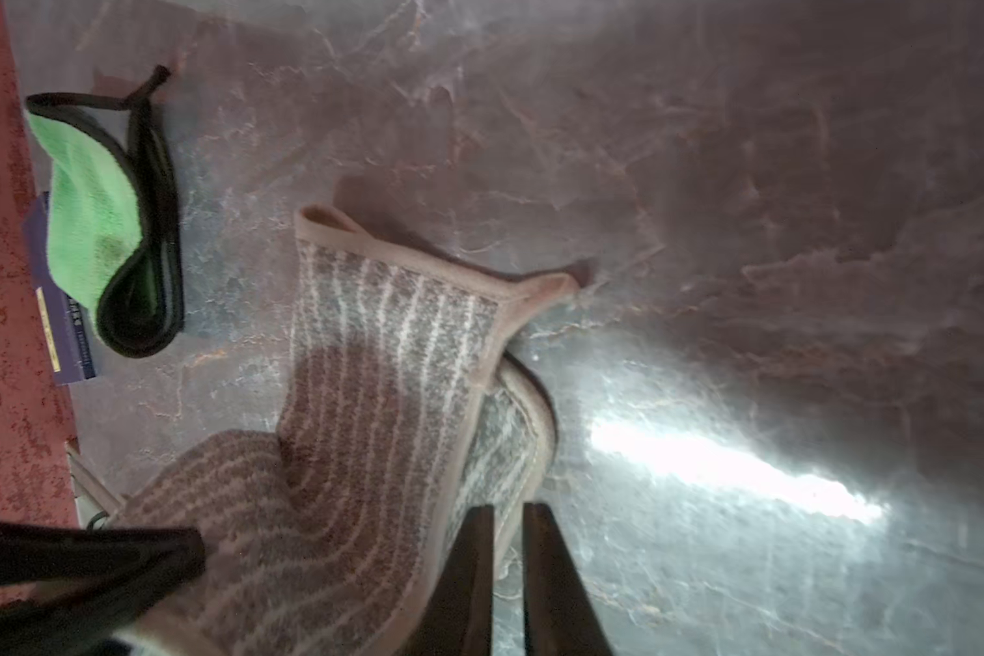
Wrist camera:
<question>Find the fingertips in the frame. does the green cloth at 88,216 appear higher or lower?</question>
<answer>Higher</answer>
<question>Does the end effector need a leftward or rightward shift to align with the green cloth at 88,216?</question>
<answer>Left</answer>
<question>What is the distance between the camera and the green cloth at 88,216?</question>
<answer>324 millimeters</answer>
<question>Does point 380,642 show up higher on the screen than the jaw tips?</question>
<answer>No</answer>
